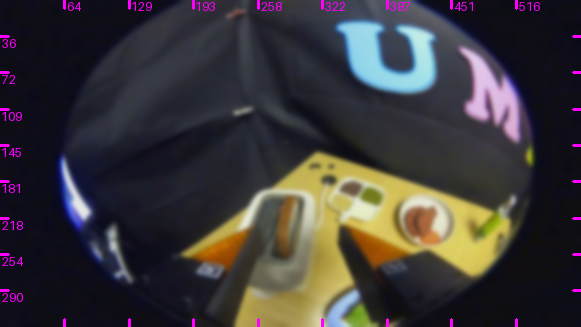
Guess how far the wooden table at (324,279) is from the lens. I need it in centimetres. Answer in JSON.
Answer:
{"estimate_cm": 26.1}
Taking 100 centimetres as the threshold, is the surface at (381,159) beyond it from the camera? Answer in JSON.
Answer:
{"estimate": false}
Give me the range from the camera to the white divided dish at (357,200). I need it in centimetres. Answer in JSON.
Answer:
{"estimate_cm": 43.8}
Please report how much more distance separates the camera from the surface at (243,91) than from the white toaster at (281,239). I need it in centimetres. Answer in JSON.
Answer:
{"estimate_cm": 57.4}
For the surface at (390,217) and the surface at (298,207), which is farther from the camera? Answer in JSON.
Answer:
{"estimate": "surface at (390,217)"}
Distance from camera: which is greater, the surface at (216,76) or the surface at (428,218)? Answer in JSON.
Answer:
{"estimate": "surface at (216,76)"}
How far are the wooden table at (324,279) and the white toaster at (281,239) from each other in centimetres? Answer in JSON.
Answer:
{"estimate_cm": 21.4}
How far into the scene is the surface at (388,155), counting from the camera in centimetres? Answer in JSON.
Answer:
{"estimate_cm": 54.2}
